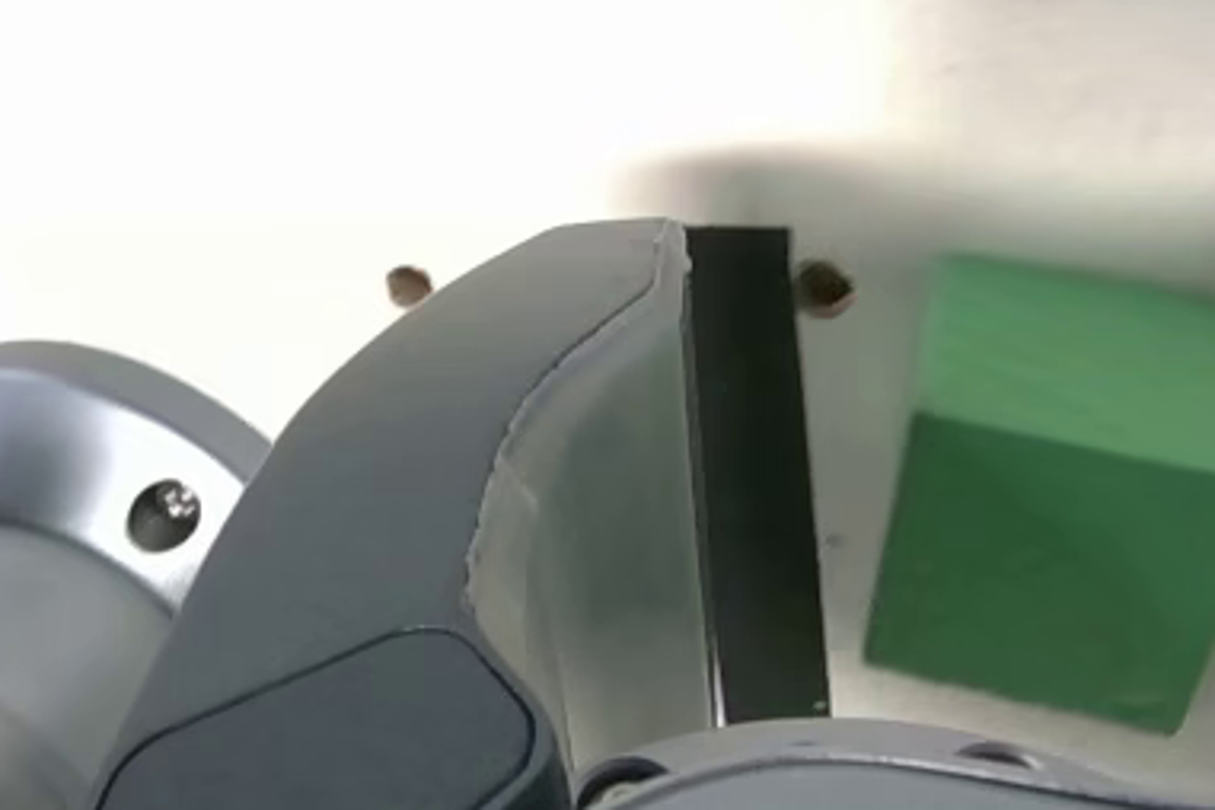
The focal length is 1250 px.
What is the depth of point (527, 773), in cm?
6.6
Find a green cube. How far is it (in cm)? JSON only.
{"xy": [1076, 492], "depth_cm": 13.6}
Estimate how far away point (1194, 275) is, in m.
0.163
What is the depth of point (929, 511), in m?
0.142
